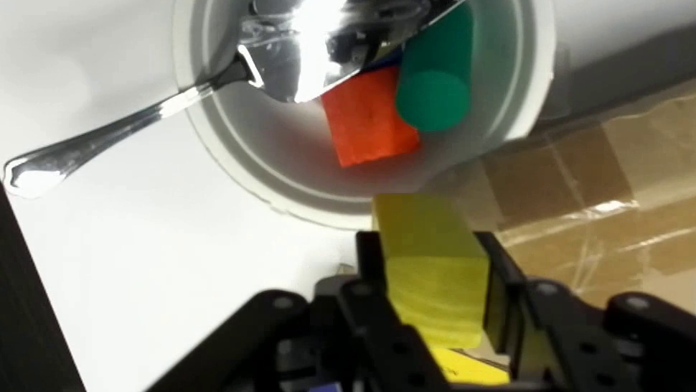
Q1. Which is closer to the camera if you compare the carton located at (681,219) and the spot at pixel (638,284)? Answer in JSON.
A1. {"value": "carton located at (681,219)"}

Q2. Distance of the green cylinder located at (436,82) from the lens, in meters? Answer in JSON.
A2. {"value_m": 0.205}

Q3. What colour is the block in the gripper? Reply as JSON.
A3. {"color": "yellow"}

Q4. Determine whether the point located at (306,54) is positioned farther from the camera than the spot at pixel (168,306). Answer in JSON.
A4. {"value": false}

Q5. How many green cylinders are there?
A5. Just one.

Q6. Distance between the green cylinder located at (436,82) and the point located at (306,54) please
I need it in meters. Answer in JSON.
A6. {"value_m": 0.056}

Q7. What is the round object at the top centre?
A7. It is a bowl with some things in it.

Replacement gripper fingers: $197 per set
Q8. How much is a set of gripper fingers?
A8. $197 per set

